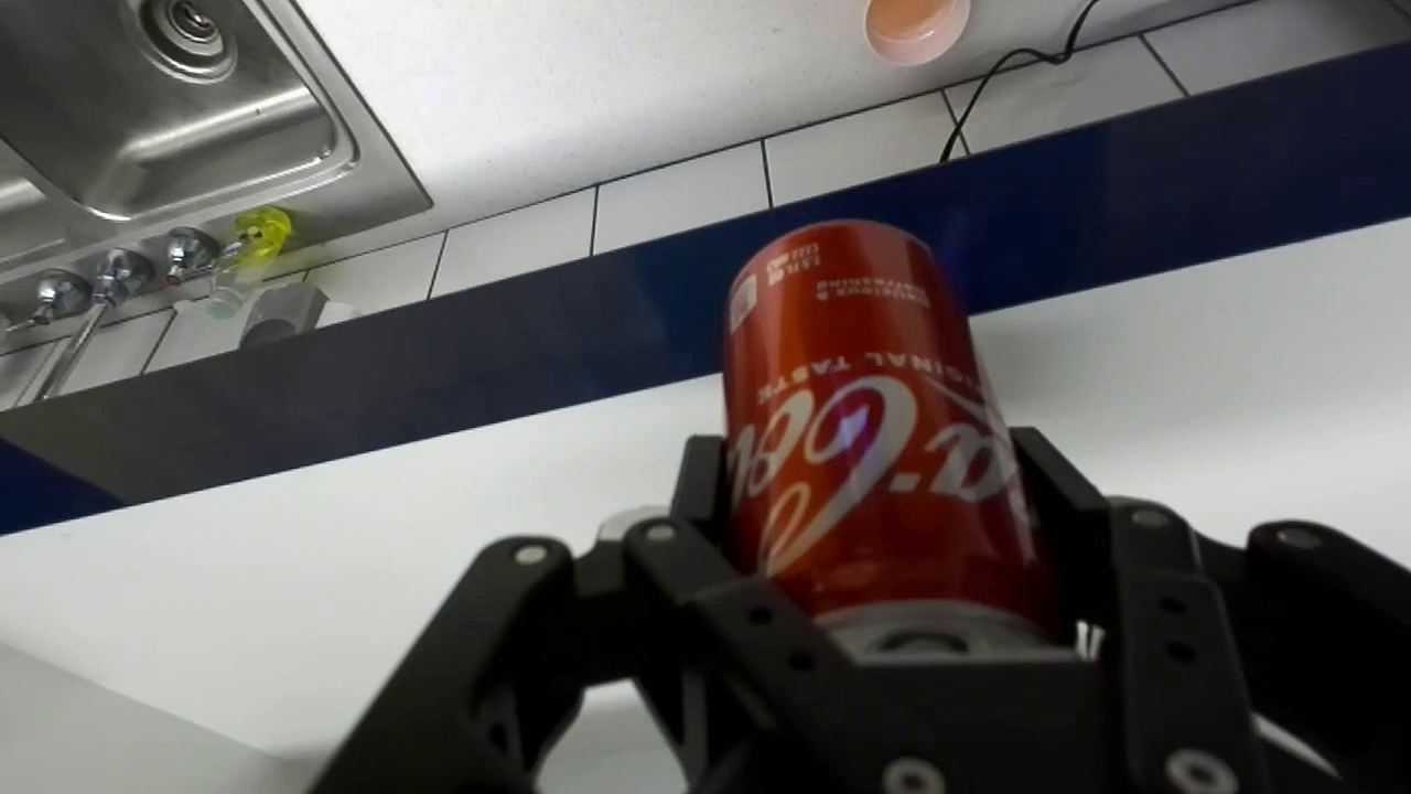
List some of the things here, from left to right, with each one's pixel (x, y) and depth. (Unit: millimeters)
chrome faucet: [60, 294], 1022 mm
chrome faucet: [124, 272], 999 mm
stainless steel sink: [124, 122], 993 mm
yellow dish soap bottle: [262, 233], 948 mm

